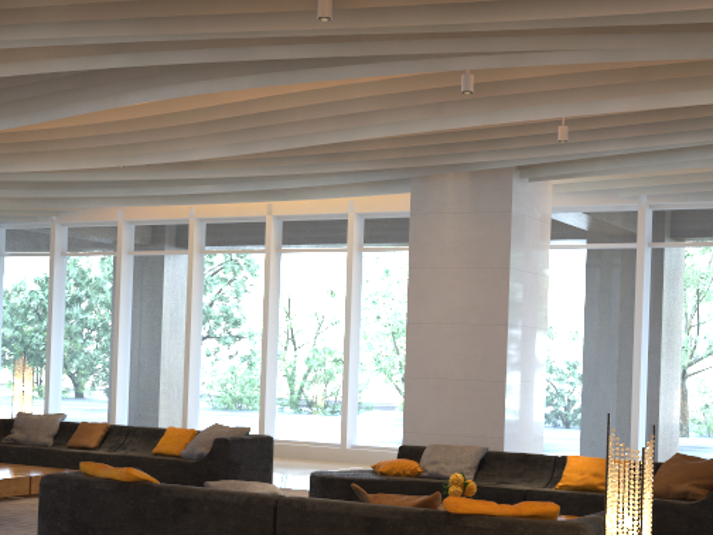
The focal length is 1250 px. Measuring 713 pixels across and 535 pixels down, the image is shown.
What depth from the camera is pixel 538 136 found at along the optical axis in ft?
40.7

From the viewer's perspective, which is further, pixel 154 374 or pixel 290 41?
pixel 154 374

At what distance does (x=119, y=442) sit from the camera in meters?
14.1

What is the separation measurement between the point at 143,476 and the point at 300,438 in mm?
10179

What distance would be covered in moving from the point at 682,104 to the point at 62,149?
7.33 m

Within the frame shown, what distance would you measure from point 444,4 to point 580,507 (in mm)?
4920

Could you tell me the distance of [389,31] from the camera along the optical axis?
8.11 meters

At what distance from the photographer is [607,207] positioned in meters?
16.0

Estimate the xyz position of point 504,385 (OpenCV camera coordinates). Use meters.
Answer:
(1.62, 1.30, 13.73)

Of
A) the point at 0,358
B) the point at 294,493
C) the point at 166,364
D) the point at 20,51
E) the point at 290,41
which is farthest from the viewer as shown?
the point at 0,358

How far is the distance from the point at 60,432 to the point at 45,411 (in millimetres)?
5698

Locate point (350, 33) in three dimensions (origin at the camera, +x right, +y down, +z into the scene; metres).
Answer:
(-0.04, -1.50, 8.17)

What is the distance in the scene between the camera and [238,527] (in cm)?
741

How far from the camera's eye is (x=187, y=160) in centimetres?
1354

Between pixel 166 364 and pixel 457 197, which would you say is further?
pixel 166 364

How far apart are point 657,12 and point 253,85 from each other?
3.51 metres

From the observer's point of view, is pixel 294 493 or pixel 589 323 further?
pixel 589 323

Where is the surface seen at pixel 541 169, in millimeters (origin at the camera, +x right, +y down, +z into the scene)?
(2012, -1065, 13790)

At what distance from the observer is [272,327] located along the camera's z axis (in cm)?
1828

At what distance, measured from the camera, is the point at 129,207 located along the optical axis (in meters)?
19.6

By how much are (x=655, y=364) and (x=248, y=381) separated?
609cm

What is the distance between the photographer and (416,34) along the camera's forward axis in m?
8.58

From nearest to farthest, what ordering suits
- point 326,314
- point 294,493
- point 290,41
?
point 290,41
point 294,493
point 326,314
